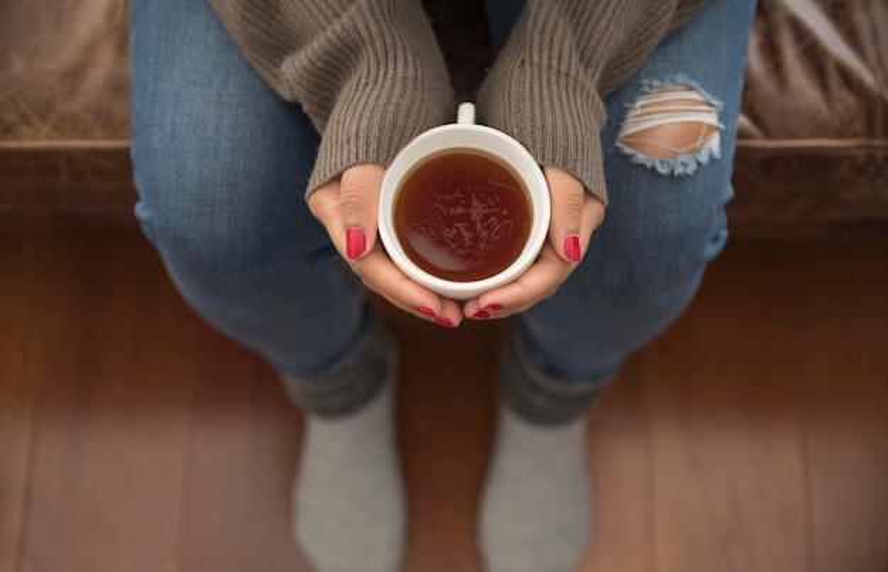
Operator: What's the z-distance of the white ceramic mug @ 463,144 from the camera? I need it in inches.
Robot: ~26.8 in
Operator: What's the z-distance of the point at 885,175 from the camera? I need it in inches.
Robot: ~35.8 in
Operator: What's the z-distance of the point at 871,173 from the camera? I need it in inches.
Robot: ~35.9 in
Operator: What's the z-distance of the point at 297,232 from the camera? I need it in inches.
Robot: ~31.8 in
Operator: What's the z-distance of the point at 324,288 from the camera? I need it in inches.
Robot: ~34.0 in
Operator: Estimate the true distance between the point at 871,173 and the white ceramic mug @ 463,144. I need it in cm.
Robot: ~38.9 cm
